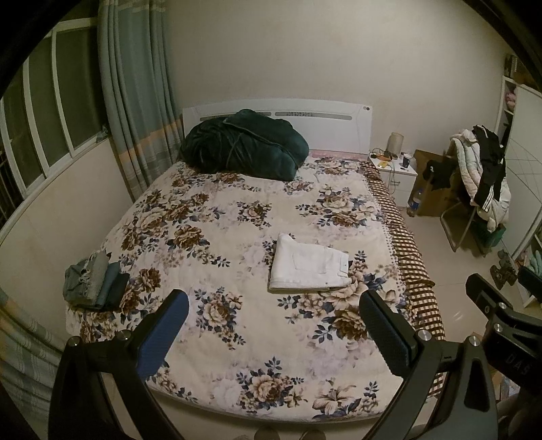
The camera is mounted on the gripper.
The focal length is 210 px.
nearest pick (the dark green blanket at 244,147, the spot at pixel 205,110) - The dark green blanket at 244,147.
depth of the white pants at 306,267 - 75cm.
the floral bedspread at 216,216 camera depth - 103cm.
the spot at pixel 426,107 → the white headboard at 325,113 length - 107cm.
